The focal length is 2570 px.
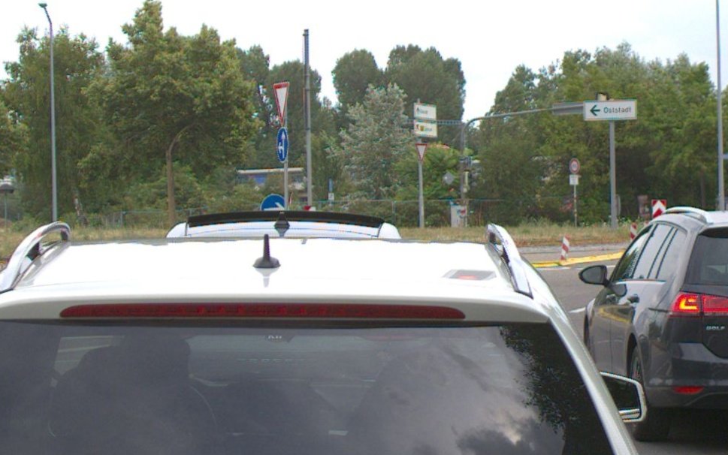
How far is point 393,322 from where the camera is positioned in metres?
4.54

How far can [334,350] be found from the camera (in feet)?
15.0

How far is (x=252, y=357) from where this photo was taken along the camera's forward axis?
4.46 metres

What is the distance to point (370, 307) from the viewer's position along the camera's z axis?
4.73 meters

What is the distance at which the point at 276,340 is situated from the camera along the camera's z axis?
4593 millimetres

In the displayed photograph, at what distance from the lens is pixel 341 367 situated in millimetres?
4388
